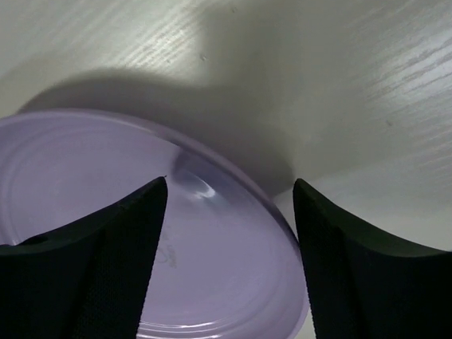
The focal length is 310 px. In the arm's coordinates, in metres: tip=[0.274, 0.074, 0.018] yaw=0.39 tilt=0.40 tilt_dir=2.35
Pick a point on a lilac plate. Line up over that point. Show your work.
Lilac plate: pixel (228, 281)
Spot straight below the gripper: (230, 182)
Offset right in the image ≈ -0.005 m
Offset up in the image ≈ -0.077 m
Image right, in the arm's axes = (cos(yaw), sin(yaw)) = (cos(0.39), sin(0.39)) = (0.925, 0.380)
Image up, in the arm's axes = (-sin(yaw), cos(yaw)) = (-0.380, 0.925)
Move = offset right × image right + offset up × image up = -0.005 × (0.925, 0.380) + (-0.077) × (-0.380, 0.925) = (0.025, -0.073) m
Target = tip + move = (0.274, 0.074) + (0.025, -0.073) = (0.299, 0.001) m
Distance to move = √(0.025² + (-0.073)²) = 0.077 m
Lined up before the move (within 0.02 m)? 0.077 ≥ 0.02, so no
